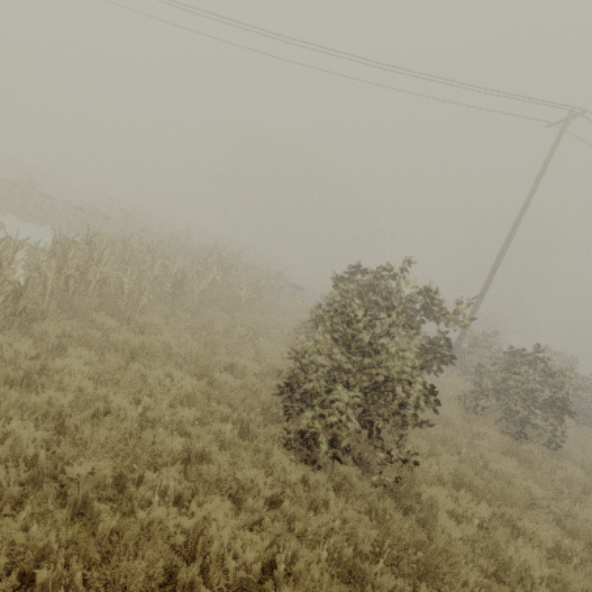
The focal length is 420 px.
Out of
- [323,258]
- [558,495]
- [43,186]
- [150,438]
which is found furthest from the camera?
[323,258]

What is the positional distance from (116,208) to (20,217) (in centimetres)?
1504

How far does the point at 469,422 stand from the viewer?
13.2 m

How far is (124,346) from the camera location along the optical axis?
837cm

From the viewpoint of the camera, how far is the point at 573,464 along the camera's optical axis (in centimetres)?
1291

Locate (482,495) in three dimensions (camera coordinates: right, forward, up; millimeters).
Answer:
(3440, 8425, -3727)

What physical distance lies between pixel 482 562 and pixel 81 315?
27.5ft

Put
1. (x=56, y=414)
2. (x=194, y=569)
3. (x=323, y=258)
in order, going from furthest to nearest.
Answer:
(x=323, y=258)
(x=56, y=414)
(x=194, y=569)

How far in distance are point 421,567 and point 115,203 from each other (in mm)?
34311

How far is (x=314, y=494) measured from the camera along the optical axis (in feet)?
20.2

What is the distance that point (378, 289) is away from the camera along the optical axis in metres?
9.25

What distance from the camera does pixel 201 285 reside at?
13.9 meters

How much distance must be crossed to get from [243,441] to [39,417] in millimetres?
3324

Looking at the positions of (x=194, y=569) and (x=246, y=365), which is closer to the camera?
(x=194, y=569)

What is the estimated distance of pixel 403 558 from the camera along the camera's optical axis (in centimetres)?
562

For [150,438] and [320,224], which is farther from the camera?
[320,224]

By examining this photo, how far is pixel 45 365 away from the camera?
6.63 m

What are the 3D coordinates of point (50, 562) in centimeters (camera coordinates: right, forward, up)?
(-208, 340, -225)

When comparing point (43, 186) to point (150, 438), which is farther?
point (43, 186)

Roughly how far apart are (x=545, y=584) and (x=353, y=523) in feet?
10.1
